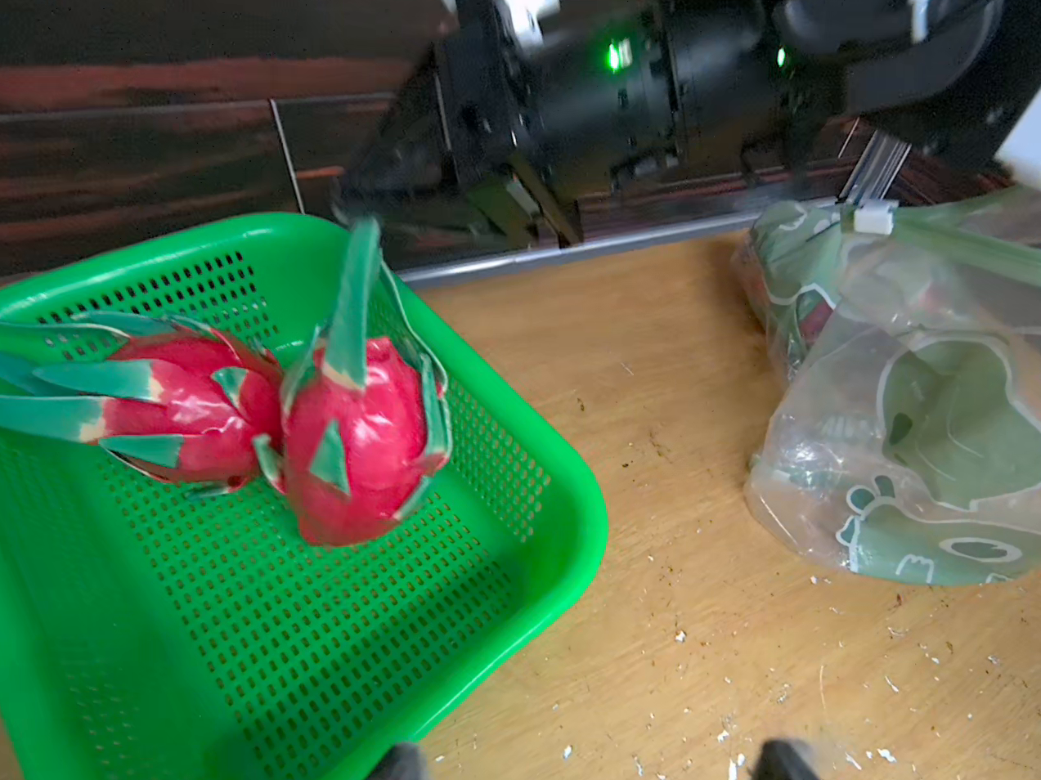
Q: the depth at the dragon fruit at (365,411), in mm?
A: 293 millimetres
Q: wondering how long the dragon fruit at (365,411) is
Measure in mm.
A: 165 millimetres
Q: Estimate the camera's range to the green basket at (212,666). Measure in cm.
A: 32.1 centimetres
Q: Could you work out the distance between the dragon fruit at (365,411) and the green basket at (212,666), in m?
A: 0.173 metres
